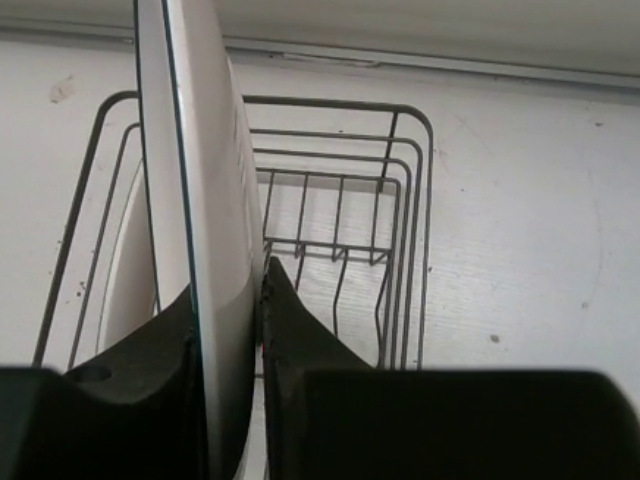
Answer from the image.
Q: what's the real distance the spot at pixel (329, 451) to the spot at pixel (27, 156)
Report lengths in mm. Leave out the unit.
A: 595
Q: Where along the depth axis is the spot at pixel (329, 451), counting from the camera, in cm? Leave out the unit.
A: 3.2
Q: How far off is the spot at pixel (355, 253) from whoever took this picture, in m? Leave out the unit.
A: 0.491
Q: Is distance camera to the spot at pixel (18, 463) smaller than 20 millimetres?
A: No.
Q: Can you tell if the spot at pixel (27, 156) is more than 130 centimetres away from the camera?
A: No.
